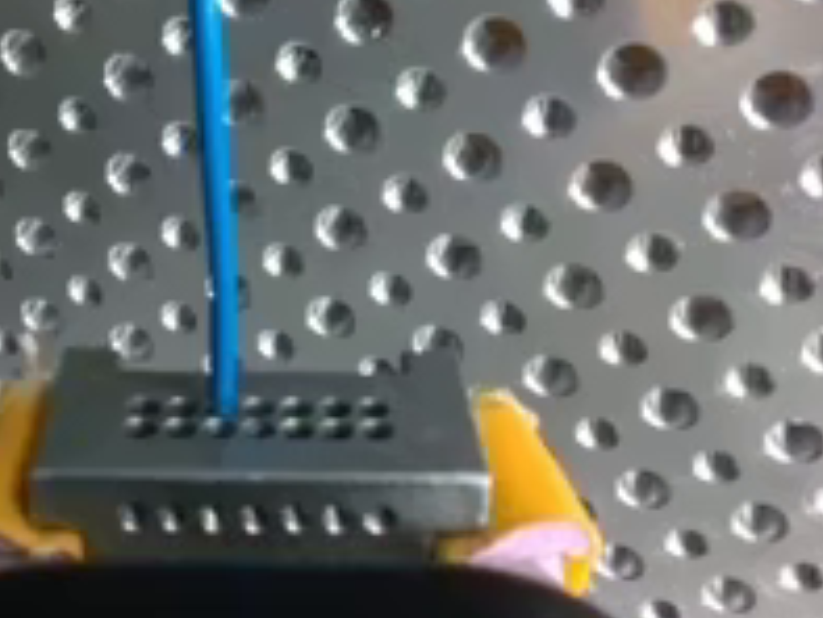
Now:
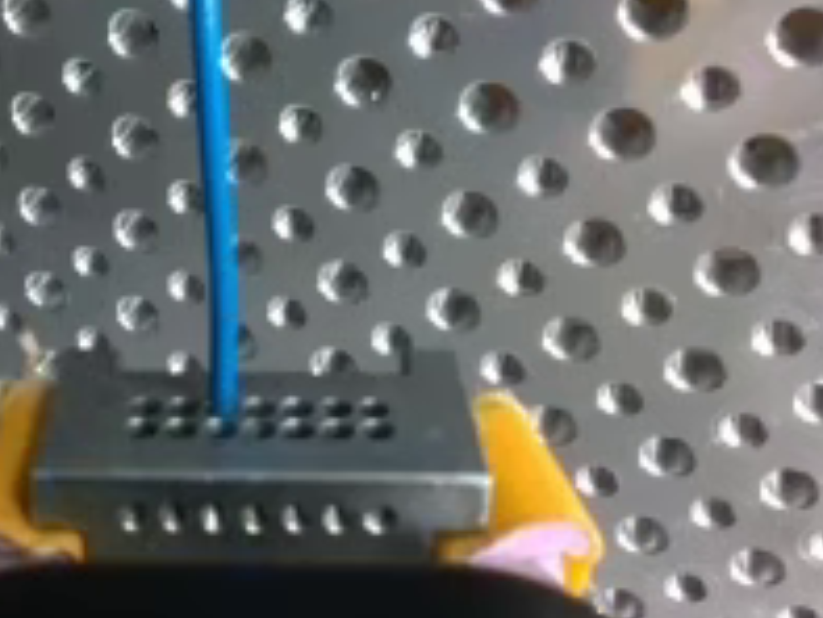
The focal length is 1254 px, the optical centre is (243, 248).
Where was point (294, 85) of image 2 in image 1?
[293, 21]
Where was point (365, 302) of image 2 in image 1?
[363, 249]
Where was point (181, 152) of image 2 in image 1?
[176, 93]
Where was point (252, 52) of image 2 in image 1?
out of view
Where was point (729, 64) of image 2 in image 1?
out of view
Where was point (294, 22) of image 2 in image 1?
out of view
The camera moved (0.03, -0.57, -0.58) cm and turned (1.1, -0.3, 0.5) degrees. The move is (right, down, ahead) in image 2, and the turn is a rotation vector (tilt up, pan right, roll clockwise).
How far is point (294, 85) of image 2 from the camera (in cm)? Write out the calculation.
Match in image 1: (293, 21)
Lens distortion: small
With the camera's turn undone = (293, 21) rotated by (-1.1, 0.3, -0.5) degrees = (298, 45)
Disparity in y = 45 - 85 = -40 px
Pixels from centre = 45 - 248 = -203 px
Depth = (focal length * move down - pixels from centre * move ahead) / disparity = (1254 * (-0.57) - (-203) * (-0.58)) / (-40) = (-714.78 - 117.74) / (-40) = -832.52 / (-40) = 20.8 cm
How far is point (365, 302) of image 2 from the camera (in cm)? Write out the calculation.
Match in image 1: (363, 249)
Lens distortion: small
With the camera's turn undone = (363, 249) rotated by (-1.1, 0.3, -0.5) degrees = (370, 272)
Disparity in y = 272 - 302 = -30 px
Pixels from centre = 272 - 248 = 24 px
Depth = (focal length * move down - pixels from centre * move ahead) / disparity = (1254 * (-0.57) - 24 * (-0.58)) / (-30) = (-714.78 - (-13.92)) / (-30) = -700.86 / (-30) = 23.4 cm
